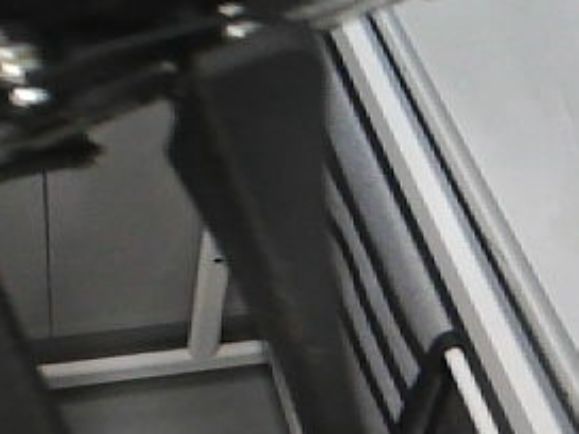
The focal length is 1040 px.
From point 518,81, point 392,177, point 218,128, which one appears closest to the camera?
point 218,128

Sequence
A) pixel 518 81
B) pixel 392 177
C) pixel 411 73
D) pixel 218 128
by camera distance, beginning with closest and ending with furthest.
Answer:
pixel 218 128, pixel 518 81, pixel 411 73, pixel 392 177

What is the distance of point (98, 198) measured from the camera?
1110 mm

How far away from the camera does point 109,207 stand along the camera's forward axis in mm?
1125

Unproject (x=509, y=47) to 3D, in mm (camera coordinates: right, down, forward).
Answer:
(102, -78, 488)

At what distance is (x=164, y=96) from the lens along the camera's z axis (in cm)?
18.1

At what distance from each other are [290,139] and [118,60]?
0.030m

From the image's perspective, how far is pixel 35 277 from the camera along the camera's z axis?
1.189 metres

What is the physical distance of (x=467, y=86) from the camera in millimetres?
532

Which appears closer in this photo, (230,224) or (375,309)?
(230,224)

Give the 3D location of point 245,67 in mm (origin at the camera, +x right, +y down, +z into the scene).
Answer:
(-7, -23, 160)

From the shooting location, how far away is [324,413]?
0.163 m

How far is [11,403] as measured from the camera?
152 mm

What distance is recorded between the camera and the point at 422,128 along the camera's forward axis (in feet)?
2.045

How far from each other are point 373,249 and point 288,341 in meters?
0.508

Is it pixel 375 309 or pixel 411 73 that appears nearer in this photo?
pixel 411 73

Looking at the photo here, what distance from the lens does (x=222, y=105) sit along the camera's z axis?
0.160m

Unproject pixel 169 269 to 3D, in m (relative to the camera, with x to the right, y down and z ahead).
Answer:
(-0.142, 0.062, 1.226)

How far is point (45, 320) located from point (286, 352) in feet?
3.701

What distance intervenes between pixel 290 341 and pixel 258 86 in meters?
0.041

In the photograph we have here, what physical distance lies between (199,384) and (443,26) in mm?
944

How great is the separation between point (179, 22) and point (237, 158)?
24 mm

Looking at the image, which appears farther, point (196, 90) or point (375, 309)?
point (375, 309)
